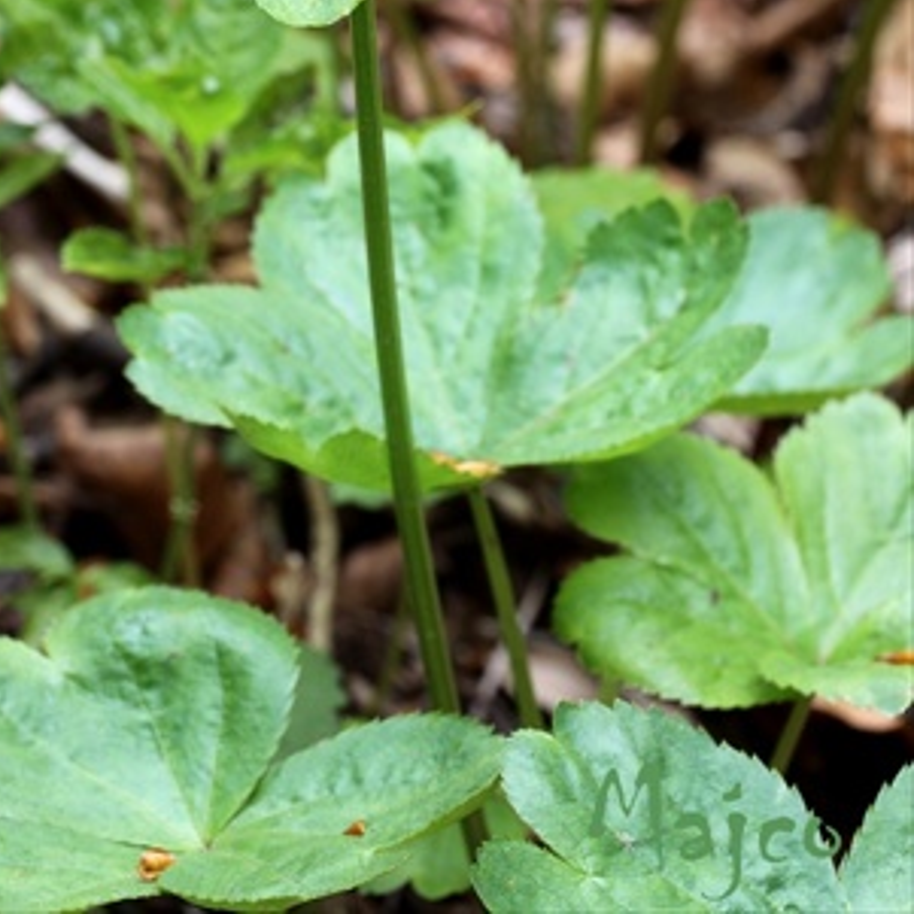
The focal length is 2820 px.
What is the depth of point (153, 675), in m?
0.27
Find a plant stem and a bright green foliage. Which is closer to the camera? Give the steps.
Plant stem: pixel (396, 368), depth ~ 24.7 cm
Bright green foliage: pixel (450, 326), depth ~ 28.7 cm
Compare the depths: 24.7 < 28.7
Closer to the camera: plant stem
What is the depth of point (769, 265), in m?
0.33
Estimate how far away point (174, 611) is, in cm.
27.1
